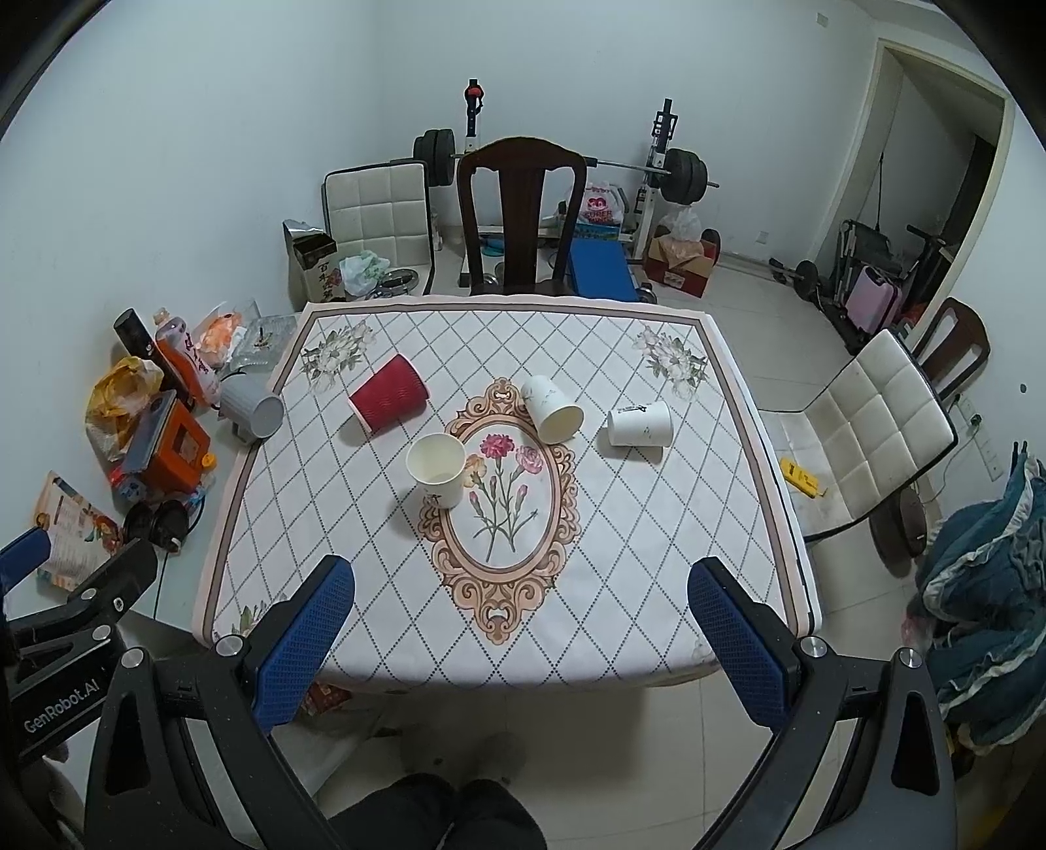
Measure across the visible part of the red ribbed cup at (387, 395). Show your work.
True size ≈ 11.2 cm
Edges: (355, 415), (420, 377)
Size in pixels = √((420 − 355)² + (415 − 377)²) = 75 px
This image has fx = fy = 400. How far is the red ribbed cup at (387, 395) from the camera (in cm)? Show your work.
Distance = focal length × true size ÷ size in pixels = 400 × 11.2 ÷ 75 = 59.7 cm
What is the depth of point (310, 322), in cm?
76.4
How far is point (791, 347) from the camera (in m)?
1.971
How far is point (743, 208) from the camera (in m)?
2.094
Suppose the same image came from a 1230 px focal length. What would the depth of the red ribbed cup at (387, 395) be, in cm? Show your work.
Distance = focal length × true size ÷ size in pixels = 1230 × 11.2 ÷ 75 = 183.7 cm
